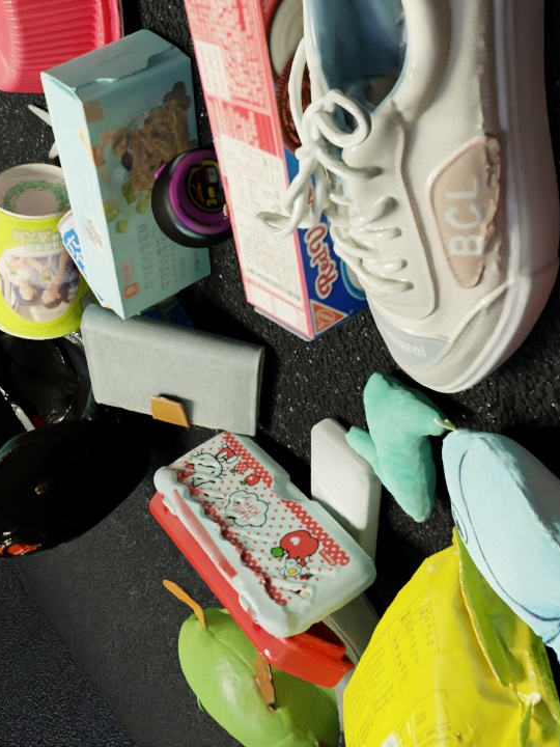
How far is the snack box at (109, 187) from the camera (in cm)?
60.6
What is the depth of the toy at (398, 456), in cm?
53.0
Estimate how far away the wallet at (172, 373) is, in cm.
69.0
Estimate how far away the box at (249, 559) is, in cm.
66.1
